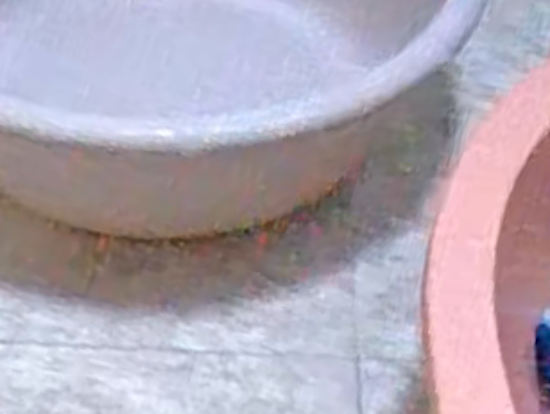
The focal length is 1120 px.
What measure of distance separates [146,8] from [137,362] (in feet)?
1.118

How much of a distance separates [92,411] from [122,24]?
0.381m

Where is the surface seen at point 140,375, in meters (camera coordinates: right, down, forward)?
(-0.069, 0.087, 0.573)

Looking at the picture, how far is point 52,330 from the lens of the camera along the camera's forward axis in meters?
0.591

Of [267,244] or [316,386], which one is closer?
[316,386]

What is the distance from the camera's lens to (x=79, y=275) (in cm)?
65.3

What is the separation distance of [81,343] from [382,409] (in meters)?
0.160

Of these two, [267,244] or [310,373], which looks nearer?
[310,373]

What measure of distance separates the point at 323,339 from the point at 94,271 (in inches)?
5.79

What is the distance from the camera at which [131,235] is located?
640 millimetres

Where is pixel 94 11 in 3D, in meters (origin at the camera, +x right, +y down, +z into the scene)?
(-0.139, -0.150, 0.853)

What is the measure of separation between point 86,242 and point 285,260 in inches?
4.54

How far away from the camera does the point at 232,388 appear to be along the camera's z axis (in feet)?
1.881

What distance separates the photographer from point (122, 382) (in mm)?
569

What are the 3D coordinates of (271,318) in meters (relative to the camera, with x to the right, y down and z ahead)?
(-0.002, 0.060, 0.606)

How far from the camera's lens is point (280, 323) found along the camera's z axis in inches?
23.75

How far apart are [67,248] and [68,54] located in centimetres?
28.8

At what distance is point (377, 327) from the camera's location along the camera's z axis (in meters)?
0.606

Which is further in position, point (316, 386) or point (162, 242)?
point (162, 242)

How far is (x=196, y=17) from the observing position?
824mm

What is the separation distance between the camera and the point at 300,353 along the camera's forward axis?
0.588 metres
